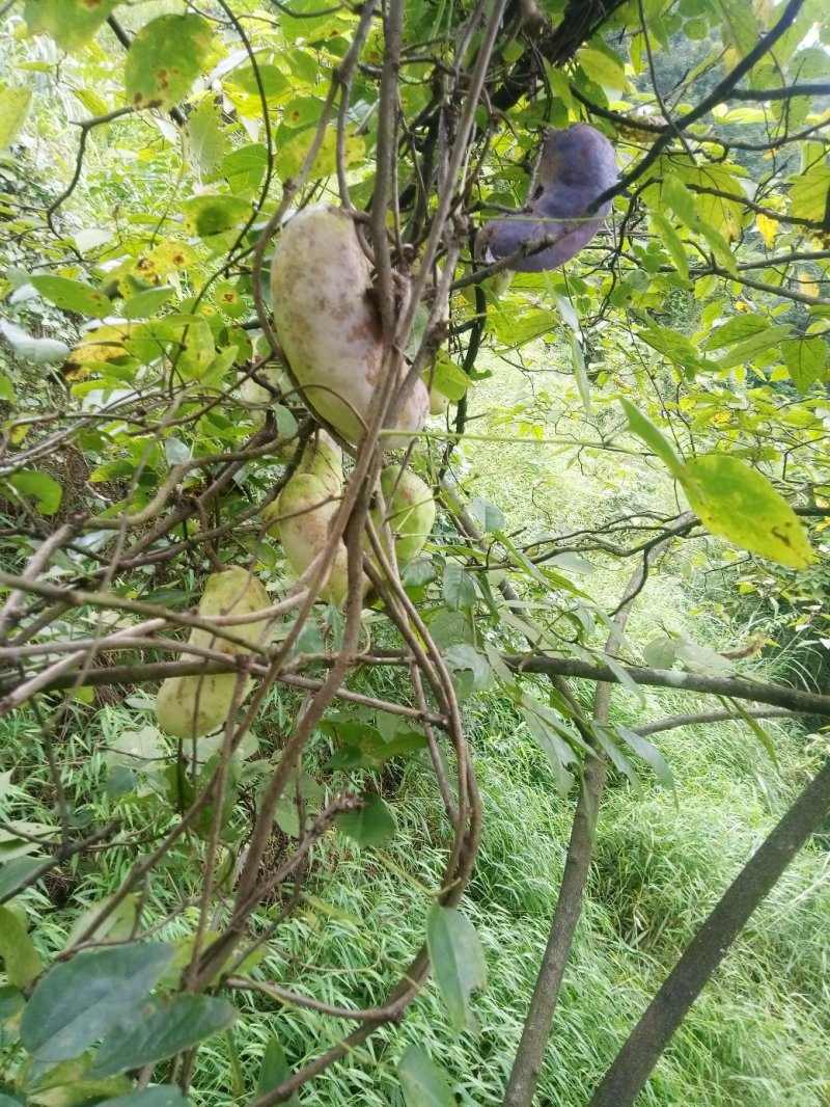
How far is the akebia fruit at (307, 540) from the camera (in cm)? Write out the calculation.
Endpoints: (309, 473), (329, 603)
Actual span ≈ 8.6 cm
Apparent span = √((329 − 309)² + (603 − 473)²) = 132 px
Focal length ≈ 720 px
Depth = focal length × actual span ÷ apparent span = 720 × 8.6 ÷ 132 = 46.9 cm
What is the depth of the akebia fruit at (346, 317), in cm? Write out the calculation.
Endpoints: (298, 212), (400, 447)
Actual span ≈ 12.4 cm
Apparent span = √((400 − 298)² + (447 − 212)²) = 256 px
Depth = focal length × actual span ÷ apparent span = 720 × 12.4 ÷ 256 = 34.9 cm
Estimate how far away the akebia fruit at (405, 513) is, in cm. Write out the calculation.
Endpoints: (394, 465), (414, 557)
Actual span ≈ 6.7 cm
Apparent span = √((414 − 394)² + (557 − 465)²) = 94 px
Depth = focal length × actual span ÷ apparent span = 720 × 6.7 ÷ 94 = 51.3 cm
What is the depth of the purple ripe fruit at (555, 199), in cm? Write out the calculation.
Endpoints: (606, 138), (511, 270)
Actual span ≈ 12.6 cm
Apparent span = √((606 − 511)² + (270 − 138)²) = 163 px
Depth = focal length × actual span ÷ apparent span = 720 × 12.6 ÷ 163 = 55.7 cm
